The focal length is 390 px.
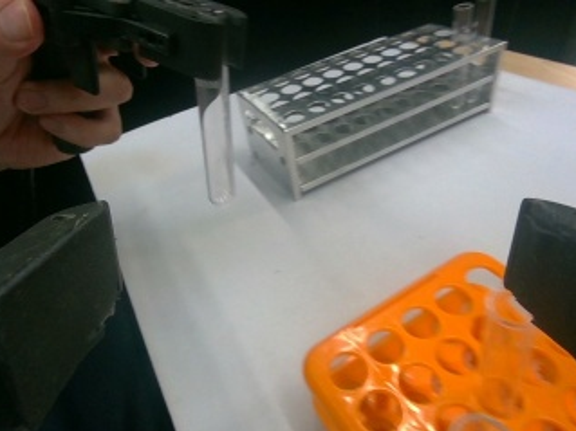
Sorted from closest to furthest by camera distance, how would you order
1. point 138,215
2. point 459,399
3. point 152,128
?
point 459,399, point 138,215, point 152,128

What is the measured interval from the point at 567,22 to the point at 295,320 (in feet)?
5.083

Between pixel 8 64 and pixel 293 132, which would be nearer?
pixel 8 64

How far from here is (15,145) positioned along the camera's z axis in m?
0.240

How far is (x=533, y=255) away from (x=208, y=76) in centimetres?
13.8

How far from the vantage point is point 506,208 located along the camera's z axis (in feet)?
1.023

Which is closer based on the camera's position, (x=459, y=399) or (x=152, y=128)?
(x=459, y=399)

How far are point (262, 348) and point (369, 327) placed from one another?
0.084 m

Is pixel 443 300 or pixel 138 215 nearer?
pixel 443 300

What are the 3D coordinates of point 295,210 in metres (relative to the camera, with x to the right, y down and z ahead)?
(0.006, -0.005, 0.349)

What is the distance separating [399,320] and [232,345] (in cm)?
11.5

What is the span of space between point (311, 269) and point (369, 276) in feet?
0.140

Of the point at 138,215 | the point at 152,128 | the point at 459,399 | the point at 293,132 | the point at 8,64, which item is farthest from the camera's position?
the point at 152,128

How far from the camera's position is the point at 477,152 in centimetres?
37.2

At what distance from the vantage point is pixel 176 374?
24.7cm

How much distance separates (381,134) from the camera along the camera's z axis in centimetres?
37.2

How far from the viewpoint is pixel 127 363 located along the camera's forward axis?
282 mm

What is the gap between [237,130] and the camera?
18.65 inches

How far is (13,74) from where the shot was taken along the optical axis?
0.200 meters

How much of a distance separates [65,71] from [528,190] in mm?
342

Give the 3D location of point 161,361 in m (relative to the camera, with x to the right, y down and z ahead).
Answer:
(-0.083, 0.096, 0.256)

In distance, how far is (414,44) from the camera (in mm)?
401

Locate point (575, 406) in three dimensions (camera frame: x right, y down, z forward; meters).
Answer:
(0.115, 0.077, 0.157)
